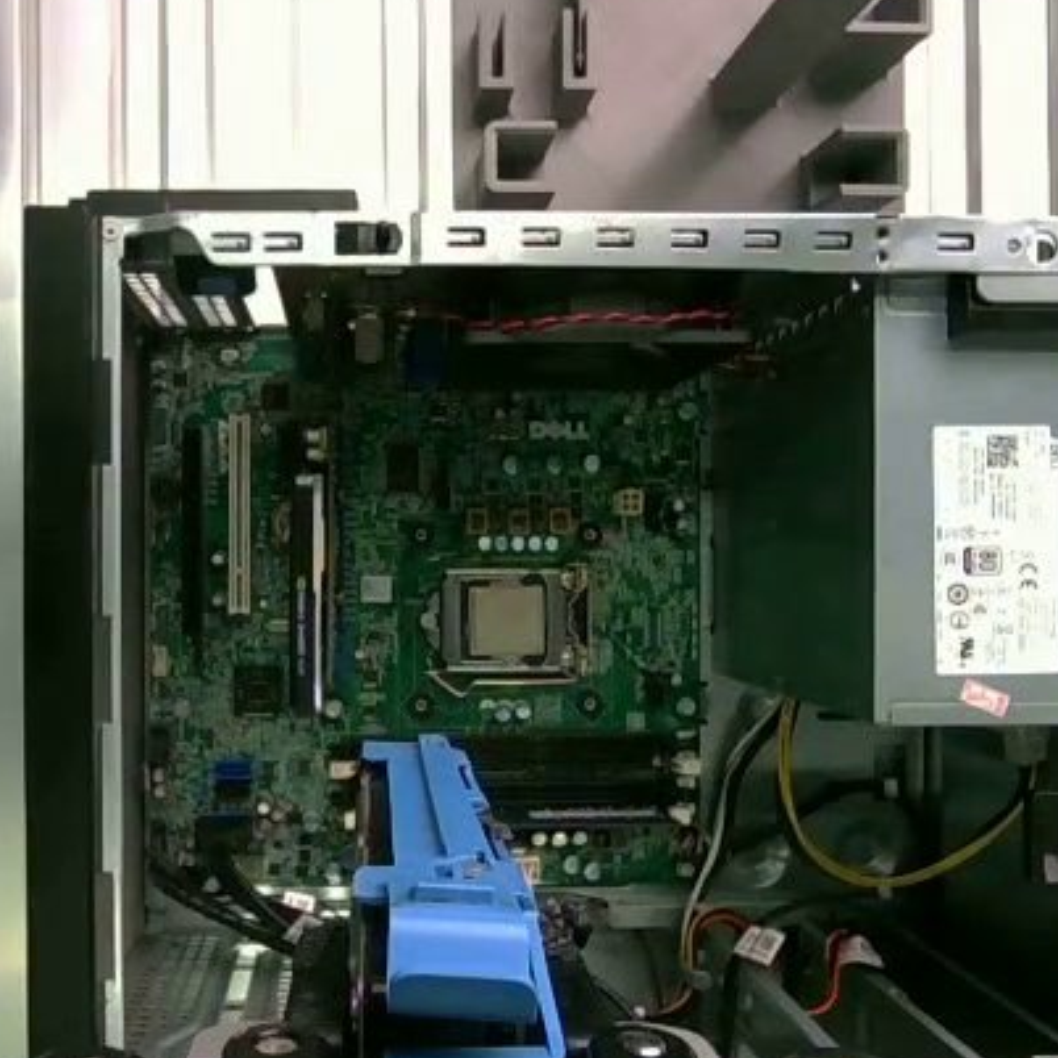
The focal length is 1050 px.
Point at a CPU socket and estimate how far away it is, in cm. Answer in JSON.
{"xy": [514, 622], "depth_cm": 45.5}
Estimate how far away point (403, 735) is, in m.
0.457
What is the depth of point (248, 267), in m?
0.324
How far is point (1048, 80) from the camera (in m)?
0.481
